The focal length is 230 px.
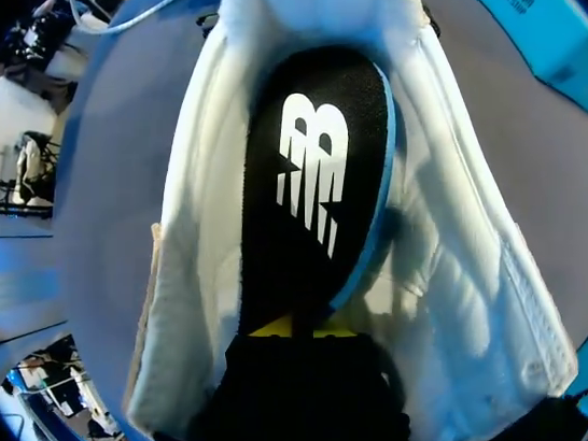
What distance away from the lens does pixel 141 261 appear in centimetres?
14.5

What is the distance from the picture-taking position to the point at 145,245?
0.477 ft

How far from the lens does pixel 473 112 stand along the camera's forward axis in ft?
0.395

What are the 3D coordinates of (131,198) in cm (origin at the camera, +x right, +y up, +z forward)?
(-13.2, 1.9, 14.9)

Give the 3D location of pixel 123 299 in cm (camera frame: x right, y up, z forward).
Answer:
(-15.0, -6.6, 14.7)

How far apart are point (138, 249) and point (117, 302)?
0.063m

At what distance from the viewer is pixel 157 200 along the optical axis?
0.146 m

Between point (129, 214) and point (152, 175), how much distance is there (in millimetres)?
38

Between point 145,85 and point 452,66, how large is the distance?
28.0cm

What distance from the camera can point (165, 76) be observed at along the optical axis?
0.154 metres

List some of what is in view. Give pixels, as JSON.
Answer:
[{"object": "insole", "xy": [316, 179]}]

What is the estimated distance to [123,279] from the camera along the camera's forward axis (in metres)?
0.148

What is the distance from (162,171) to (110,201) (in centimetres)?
6.9

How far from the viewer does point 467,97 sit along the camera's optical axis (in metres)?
0.121

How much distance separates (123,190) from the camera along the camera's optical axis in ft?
0.496
